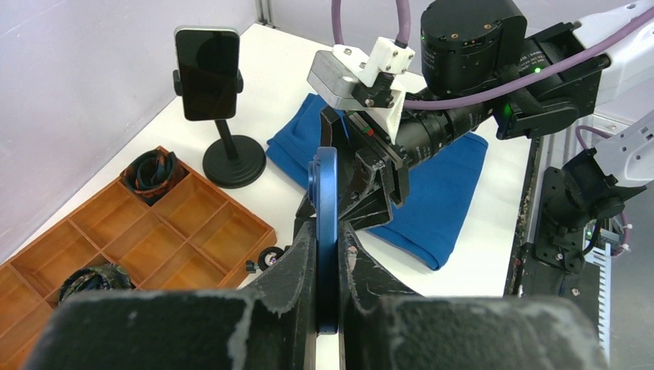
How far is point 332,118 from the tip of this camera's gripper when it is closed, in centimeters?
14.8

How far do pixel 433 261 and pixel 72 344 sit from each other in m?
0.50

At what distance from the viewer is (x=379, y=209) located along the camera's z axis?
31.1 centimetres

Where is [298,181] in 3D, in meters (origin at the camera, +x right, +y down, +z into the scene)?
(-0.058, -0.008, 0.571)

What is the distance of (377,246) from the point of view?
0.53 meters

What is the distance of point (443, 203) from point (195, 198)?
419 millimetres

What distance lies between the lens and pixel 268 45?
79.9 cm

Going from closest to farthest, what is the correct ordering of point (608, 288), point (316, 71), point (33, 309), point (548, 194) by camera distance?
point (316, 71) → point (33, 309) → point (608, 288) → point (548, 194)

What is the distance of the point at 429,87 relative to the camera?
282 millimetres

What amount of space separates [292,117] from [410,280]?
38.4 centimetres

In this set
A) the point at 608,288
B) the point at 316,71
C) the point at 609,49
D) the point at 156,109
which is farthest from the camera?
the point at 156,109

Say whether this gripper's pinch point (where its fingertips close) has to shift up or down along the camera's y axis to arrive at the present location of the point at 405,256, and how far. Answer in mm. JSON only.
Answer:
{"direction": "down", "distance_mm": 92}

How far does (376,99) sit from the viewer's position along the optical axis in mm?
216

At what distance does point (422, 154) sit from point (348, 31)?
63.9 centimetres

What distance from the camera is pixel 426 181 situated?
1.920 ft

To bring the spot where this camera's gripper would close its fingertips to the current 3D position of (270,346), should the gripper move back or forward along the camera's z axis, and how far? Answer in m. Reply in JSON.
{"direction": "back", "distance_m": 0.113}

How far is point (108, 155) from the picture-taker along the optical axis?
611 millimetres

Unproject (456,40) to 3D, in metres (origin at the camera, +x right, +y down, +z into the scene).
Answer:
(0.085, -0.100, 0.227)

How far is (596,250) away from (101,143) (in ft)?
2.85

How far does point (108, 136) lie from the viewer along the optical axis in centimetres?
59.9

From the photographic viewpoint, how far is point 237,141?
2.020ft

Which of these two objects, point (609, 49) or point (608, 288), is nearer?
point (609, 49)

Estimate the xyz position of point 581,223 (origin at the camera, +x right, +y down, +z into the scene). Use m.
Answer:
(0.395, 0.059, 0.523)

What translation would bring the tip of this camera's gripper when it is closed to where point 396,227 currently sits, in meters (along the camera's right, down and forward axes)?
(0.102, 0.046, 0.367)

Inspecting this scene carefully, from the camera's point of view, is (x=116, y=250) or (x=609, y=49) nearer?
(x=609, y=49)

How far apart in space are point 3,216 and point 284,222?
0.41 m

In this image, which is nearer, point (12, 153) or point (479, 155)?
point (12, 153)
